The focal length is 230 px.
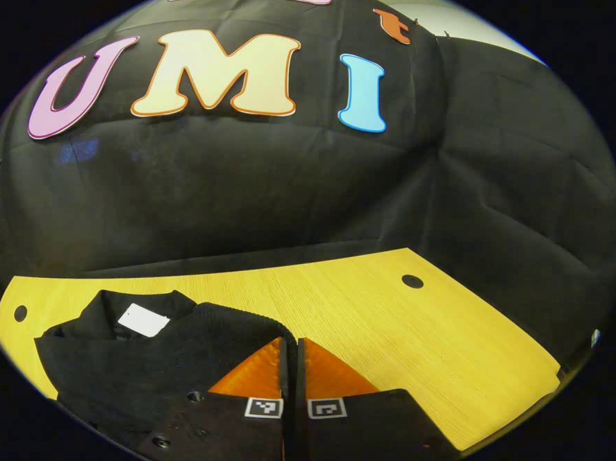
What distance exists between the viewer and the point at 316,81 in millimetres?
393

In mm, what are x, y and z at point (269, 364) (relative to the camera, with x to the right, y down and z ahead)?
(-19, 79, 94)

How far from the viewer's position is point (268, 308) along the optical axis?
31.8 cm

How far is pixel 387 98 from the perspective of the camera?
0.482m

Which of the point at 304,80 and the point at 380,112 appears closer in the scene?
the point at 304,80

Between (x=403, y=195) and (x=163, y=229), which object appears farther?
(x=403, y=195)

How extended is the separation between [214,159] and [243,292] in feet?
0.918

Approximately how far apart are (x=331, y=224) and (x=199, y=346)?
16.28 inches

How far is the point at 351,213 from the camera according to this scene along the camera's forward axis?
54.7 centimetres

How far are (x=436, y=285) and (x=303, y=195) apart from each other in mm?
378

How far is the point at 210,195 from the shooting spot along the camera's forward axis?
385mm

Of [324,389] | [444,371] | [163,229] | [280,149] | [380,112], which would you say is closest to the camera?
[324,389]

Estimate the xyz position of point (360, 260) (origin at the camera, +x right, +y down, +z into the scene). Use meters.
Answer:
(0.125, 0.079, 0.503)

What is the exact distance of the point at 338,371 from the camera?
8.8cm

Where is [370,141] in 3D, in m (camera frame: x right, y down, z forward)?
(0.160, -0.256, 0.501)

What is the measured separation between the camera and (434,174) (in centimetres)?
65.5

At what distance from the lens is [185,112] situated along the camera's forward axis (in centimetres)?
31.2

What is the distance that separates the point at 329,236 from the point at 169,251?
0.370m

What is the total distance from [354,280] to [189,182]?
0.386 metres

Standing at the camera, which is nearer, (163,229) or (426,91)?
(163,229)

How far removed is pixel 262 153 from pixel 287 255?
0.266 meters

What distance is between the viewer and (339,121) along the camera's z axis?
0.452 meters

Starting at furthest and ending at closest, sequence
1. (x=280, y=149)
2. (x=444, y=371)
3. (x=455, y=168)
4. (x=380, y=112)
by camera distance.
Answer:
1. (x=455, y=168)
2. (x=380, y=112)
3. (x=280, y=149)
4. (x=444, y=371)
